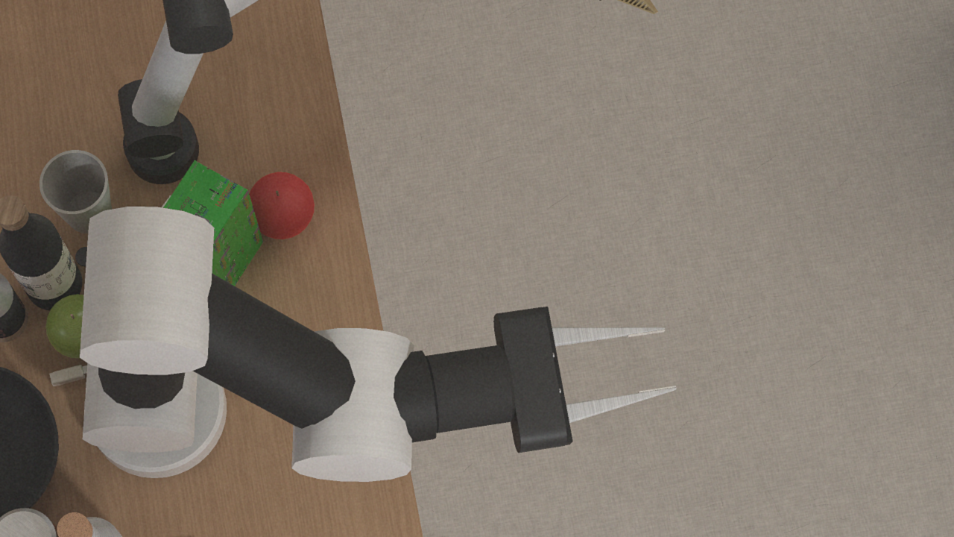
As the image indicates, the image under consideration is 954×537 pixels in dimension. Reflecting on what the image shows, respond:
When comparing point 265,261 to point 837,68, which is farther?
point 837,68

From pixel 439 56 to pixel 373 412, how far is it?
1.511 meters

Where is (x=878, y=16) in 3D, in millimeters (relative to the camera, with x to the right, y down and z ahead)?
(623, -391, 3447)

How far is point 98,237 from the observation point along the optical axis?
74.19 inches

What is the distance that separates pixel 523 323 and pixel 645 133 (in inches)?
53.92

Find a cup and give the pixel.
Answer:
[76, 187]

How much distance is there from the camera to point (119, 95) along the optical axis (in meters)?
2.293

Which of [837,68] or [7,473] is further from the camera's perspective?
[837,68]

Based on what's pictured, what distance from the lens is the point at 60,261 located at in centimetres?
223.7

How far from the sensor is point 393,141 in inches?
133.29

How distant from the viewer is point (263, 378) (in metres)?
1.942

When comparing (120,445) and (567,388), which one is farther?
(567,388)

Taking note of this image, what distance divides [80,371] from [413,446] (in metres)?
0.999

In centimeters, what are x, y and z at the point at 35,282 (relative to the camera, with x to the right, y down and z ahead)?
(-44.6, 1.4, 224.2)

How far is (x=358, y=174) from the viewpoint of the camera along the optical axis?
3.369 m

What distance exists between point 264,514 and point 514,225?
3.785 ft

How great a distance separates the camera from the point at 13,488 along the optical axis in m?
2.270

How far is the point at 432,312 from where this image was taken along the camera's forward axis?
3301 millimetres
